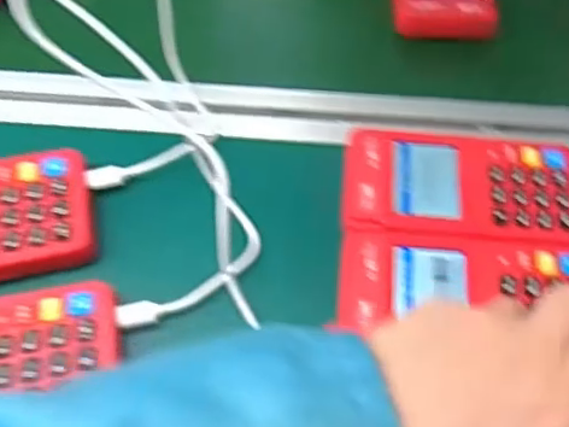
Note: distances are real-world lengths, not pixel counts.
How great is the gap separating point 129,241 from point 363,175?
0.14 metres

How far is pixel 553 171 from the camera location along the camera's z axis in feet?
1.30

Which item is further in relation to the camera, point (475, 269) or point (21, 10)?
point (475, 269)

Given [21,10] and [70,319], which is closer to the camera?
[21,10]

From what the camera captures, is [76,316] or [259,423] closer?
[259,423]

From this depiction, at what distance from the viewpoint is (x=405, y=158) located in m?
0.41

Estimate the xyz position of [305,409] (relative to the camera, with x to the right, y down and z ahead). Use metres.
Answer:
(0.007, 0.060, 0.223)

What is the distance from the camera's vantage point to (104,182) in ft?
1.36

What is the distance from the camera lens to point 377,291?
1.177 ft

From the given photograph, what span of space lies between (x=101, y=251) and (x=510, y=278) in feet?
0.74

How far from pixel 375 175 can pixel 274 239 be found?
6.7cm

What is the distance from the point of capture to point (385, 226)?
14.96 inches

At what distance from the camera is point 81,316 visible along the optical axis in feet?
1.19

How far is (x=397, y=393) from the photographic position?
0.23m

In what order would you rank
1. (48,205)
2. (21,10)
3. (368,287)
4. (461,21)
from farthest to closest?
(461,21) > (48,205) > (368,287) > (21,10)

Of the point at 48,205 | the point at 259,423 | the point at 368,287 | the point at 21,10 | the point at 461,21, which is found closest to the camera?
the point at 259,423

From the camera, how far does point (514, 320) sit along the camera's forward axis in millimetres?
271

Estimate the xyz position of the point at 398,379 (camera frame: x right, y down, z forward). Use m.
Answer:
(0.039, 0.055, 0.239)

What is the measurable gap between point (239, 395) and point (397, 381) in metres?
0.05

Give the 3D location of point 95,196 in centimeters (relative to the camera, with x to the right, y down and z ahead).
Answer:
(-10.5, -1.1, 41.7)

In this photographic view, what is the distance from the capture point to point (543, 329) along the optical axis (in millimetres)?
267

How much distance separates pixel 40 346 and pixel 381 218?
0.592 feet
